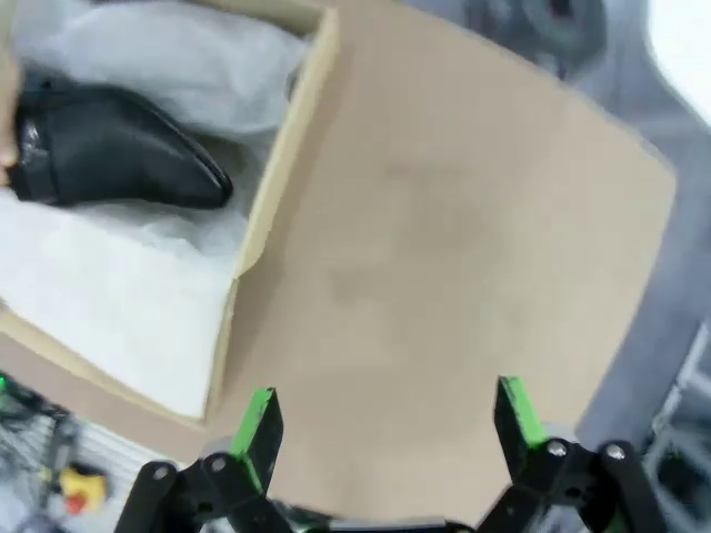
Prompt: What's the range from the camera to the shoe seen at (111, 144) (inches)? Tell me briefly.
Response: The shoe seen at (111, 144) sits about 9.6 inches away.

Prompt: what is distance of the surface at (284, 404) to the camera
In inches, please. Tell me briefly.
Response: Somewhere near 17.4 inches.

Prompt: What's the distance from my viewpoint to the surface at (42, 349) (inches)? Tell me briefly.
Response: About 14.7 inches.

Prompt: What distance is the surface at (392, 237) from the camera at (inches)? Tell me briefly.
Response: It's 15.9 inches away.

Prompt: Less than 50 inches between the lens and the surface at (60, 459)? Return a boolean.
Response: True

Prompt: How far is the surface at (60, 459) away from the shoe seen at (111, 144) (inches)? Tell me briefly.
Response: 24.9 inches or so.

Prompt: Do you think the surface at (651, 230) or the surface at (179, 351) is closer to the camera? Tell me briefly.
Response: The surface at (179, 351) sits closer.

